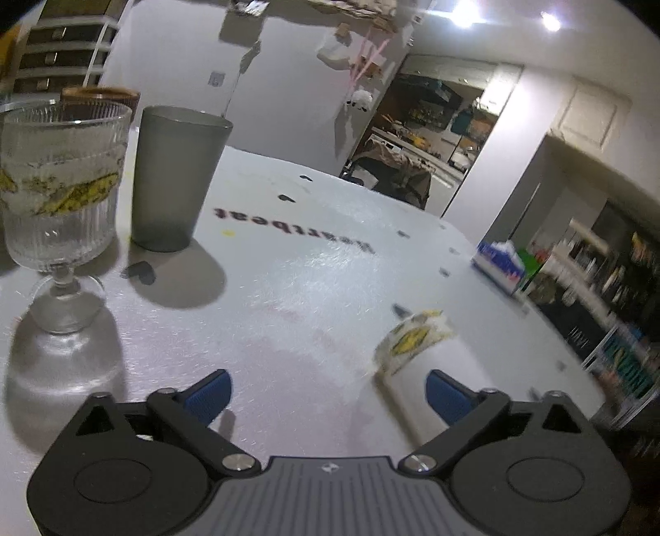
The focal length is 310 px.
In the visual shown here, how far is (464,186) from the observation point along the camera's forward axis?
1933 millimetres

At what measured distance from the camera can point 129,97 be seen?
0.16 metres

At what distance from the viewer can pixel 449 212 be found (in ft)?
6.71

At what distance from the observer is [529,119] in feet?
4.62

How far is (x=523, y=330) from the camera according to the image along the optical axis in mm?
464

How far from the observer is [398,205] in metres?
0.74

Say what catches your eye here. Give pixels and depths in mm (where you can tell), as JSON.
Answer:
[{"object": "tissue box", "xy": [501, 264], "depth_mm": 563}, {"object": "grey tumbler", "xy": [173, 177], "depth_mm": 192}, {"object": "ribbed stemmed glass", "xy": [57, 198]}, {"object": "brown cup", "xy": [100, 94]}]

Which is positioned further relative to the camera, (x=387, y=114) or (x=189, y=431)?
(x=387, y=114)

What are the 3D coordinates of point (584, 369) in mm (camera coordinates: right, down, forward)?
(550, 148, 482)

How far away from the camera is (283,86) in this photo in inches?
38.26

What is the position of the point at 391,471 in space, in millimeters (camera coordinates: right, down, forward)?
(14, 39, 61)

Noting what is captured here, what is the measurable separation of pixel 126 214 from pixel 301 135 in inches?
42.37

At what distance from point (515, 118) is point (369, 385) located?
220.1cm

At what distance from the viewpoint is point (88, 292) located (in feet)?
0.51

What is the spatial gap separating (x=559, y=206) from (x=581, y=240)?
593 millimetres

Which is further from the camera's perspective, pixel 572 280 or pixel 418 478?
pixel 572 280

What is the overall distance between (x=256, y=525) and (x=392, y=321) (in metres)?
0.26
